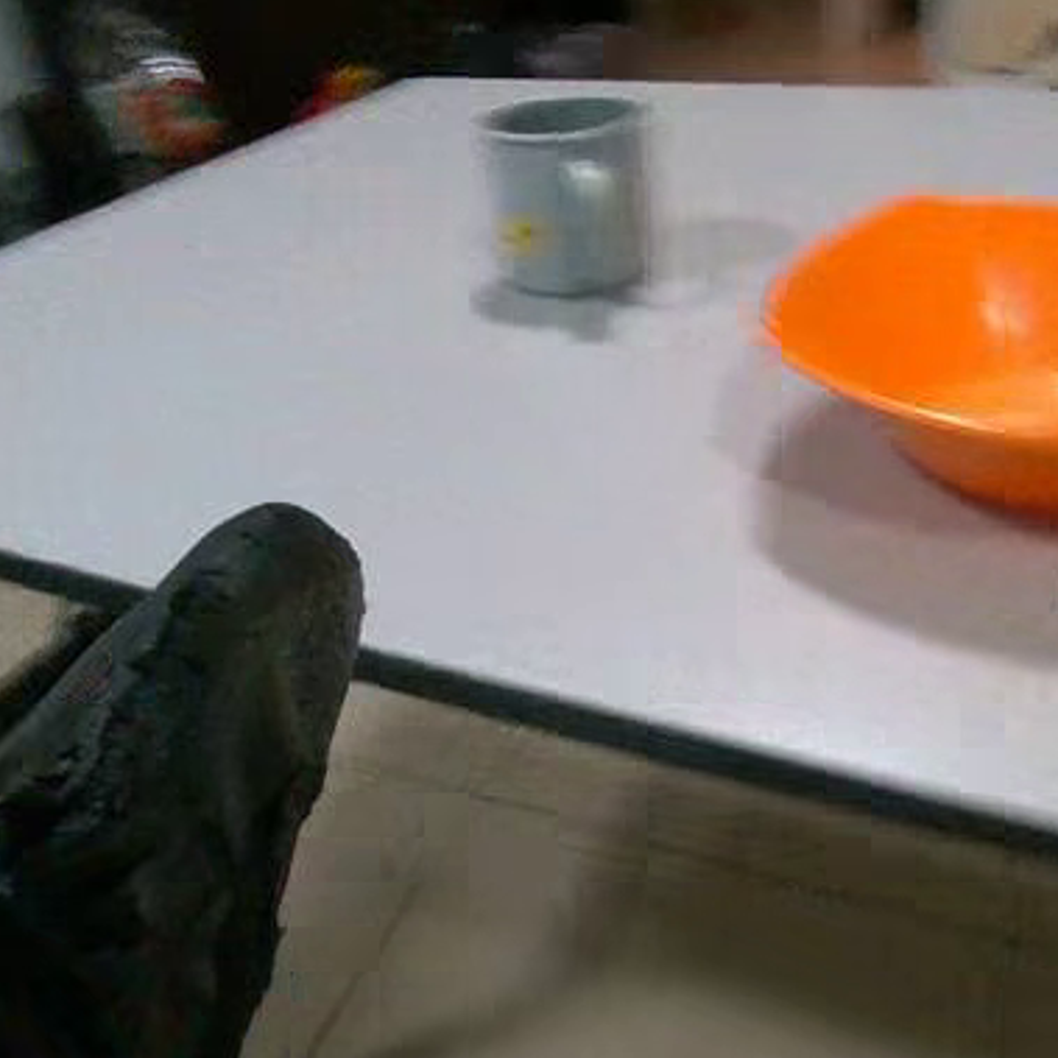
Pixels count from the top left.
1. How wide is the mug where the fingers would close on it?
a: 156 millimeters
b: 79 millimeters
c: 311 millimeters
b
2. how far away is the mug from the camera in this shot
a: 358 millimeters
b: 550 millimeters
b
